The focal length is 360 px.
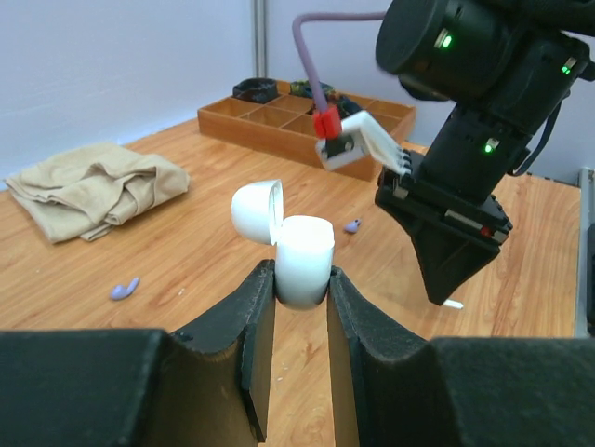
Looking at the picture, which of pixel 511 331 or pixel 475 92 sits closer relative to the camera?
pixel 475 92

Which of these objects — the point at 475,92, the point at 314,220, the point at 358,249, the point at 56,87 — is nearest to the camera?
the point at 314,220

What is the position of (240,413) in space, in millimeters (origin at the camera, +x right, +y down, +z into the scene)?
(-12, 37, 71)

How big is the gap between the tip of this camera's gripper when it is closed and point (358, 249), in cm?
30.1

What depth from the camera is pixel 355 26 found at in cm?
75.3

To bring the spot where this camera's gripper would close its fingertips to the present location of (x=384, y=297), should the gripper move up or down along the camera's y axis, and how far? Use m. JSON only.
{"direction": "down", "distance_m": 0.056}

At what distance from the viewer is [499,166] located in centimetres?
24.7

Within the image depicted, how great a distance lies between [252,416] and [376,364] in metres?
0.06

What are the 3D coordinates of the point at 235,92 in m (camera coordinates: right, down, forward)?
(-0.135, -0.267, 0.723)

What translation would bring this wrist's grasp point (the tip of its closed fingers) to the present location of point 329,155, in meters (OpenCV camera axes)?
(0.021, -0.072, 0.128)

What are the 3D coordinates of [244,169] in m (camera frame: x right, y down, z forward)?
(-0.095, -0.094, 0.594)

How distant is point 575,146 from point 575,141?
0.43 inches

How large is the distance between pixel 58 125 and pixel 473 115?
0.61m

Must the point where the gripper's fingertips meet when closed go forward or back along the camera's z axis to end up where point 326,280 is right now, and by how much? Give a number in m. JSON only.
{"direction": "back", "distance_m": 0.023}

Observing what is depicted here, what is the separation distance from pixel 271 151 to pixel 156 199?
239 millimetres

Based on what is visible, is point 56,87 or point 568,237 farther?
point 56,87

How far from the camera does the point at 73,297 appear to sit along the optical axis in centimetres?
36.3

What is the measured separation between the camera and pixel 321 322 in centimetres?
35.1

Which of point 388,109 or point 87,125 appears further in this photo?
point 388,109

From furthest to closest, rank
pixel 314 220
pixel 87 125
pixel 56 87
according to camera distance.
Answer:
pixel 87 125
pixel 56 87
pixel 314 220

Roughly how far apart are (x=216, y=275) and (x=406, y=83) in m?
0.28

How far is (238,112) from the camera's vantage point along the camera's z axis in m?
0.72

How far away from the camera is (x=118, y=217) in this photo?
16.73 inches

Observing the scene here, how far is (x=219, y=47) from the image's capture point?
0.79m

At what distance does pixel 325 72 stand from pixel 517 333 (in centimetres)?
68.9

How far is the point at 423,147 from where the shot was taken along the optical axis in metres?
0.70

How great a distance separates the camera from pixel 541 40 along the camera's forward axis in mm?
209
